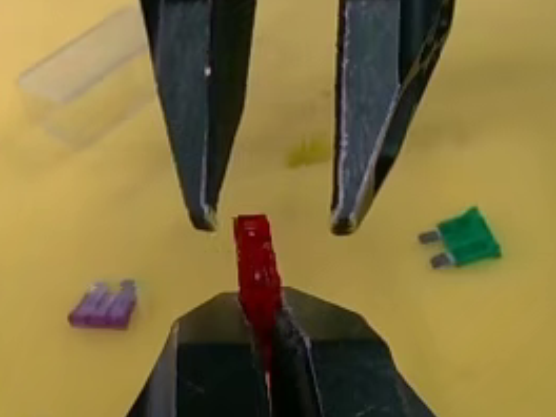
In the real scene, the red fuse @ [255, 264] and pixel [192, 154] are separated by 28 mm, point to point.
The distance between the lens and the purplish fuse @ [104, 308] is 241 mm.
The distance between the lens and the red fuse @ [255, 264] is 96 mm.
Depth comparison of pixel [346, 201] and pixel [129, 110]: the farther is pixel [129, 110].
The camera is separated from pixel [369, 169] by 114 mm.
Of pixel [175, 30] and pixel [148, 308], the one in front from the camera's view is pixel [175, 30].
